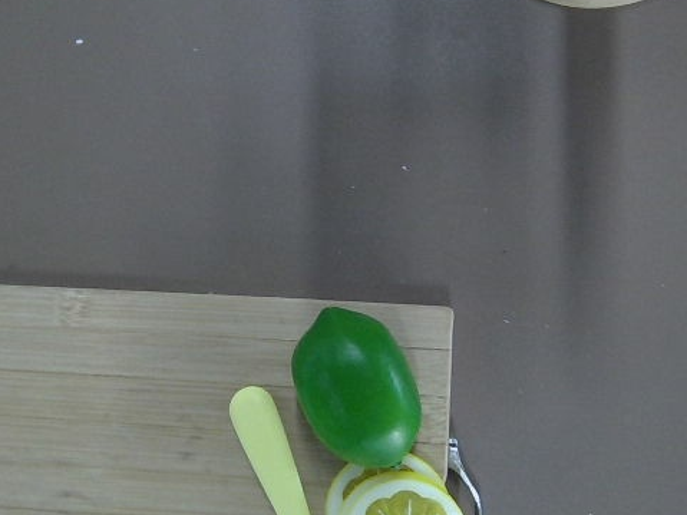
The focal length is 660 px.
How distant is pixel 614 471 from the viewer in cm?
31.4

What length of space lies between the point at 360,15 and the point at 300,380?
7.45 inches

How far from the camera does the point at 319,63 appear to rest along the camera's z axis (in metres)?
0.344

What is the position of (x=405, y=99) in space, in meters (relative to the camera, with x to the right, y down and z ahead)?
(0.031, -0.080, 0.338)

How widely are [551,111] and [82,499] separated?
0.299 m

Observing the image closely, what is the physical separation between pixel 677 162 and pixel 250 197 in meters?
0.213

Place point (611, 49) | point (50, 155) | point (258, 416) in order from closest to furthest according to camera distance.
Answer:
point (258, 416), point (611, 49), point (50, 155)

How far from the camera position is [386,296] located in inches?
13.04

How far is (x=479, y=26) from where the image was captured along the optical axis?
33.7cm

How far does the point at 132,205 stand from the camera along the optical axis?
348 millimetres

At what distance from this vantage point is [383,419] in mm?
270

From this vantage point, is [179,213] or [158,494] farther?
[179,213]

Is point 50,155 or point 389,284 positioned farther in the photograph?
point 50,155

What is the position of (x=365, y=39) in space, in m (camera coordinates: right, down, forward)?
(0.011, -0.111, 0.342)

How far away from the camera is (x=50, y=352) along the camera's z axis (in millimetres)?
329

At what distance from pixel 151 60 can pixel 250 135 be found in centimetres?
6.6

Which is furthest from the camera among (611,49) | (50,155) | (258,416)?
(50,155)

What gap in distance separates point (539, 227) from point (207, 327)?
0.170 metres

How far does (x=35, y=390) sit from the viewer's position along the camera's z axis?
328mm

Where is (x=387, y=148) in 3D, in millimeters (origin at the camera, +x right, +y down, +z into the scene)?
(23, -55, 337)

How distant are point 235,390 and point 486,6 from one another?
22.8 cm

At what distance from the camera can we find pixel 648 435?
313 mm

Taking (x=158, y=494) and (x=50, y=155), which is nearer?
(x=158, y=494)
